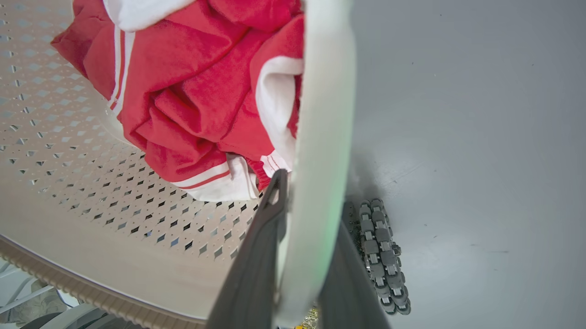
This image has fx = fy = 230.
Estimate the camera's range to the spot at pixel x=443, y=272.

47.9 centimetres

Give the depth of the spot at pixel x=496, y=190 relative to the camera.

37.7 centimetres

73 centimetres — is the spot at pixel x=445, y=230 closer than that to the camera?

yes

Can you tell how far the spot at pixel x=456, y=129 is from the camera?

35.0 centimetres

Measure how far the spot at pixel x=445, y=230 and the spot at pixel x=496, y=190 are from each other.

11.4 centimetres

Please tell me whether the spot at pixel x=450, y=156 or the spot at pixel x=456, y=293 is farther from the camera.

the spot at pixel x=456, y=293

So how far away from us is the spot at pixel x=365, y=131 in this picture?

38.4 centimetres

